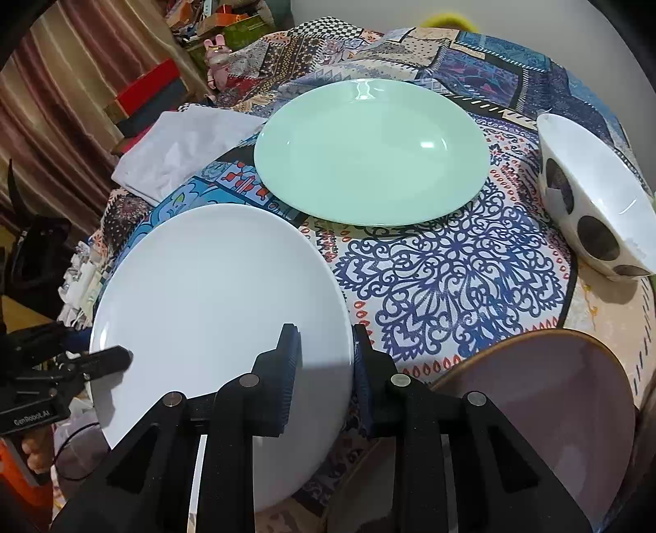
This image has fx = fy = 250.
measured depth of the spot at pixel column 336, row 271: 14.1 cm
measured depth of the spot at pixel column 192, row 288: 15.2 cm
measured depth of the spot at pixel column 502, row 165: 14.3 cm
